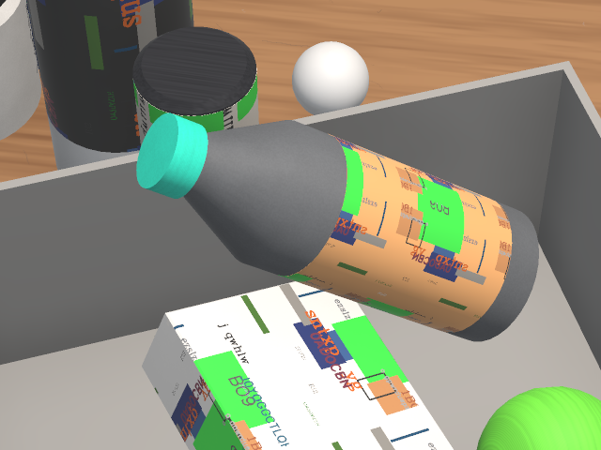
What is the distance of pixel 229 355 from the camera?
66.2cm

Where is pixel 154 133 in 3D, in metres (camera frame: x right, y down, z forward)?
(-0.055, -0.035, 0.647)

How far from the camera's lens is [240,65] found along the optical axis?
2.376 ft

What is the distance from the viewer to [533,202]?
80.6 centimetres

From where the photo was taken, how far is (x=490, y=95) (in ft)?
2.427

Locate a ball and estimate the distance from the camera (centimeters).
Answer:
(330, 78), 85.8 centimeters

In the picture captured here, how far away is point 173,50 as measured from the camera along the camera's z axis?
2.397ft

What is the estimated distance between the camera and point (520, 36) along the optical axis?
36.48 inches

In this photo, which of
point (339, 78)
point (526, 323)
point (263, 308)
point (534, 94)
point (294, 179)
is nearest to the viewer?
point (294, 179)

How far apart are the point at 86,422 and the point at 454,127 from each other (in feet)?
0.690

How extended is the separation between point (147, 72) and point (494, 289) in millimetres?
172

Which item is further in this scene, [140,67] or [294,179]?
[140,67]

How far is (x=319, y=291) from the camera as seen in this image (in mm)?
701

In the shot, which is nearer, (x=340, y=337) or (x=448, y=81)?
(x=340, y=337)

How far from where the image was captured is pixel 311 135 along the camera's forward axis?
654 millimetres

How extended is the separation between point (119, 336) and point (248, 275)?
0.220 feet

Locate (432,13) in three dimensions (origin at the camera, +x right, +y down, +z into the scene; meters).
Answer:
(0.073, -0.117, 0.939)
